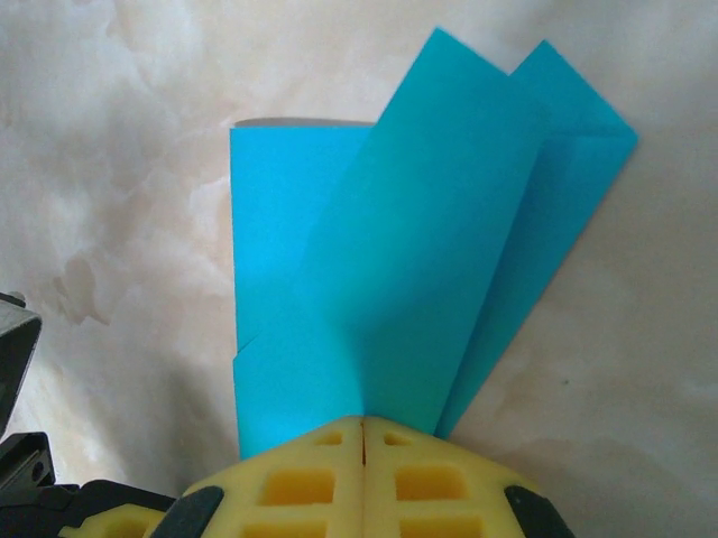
lens-to-surface at (396, 404) distance (millimetres)	86
the surface at (396, 404) distance from the surface at (435, 421) (millimetres)	8
the surface at (435, 421) observed depth (millimetres)	82
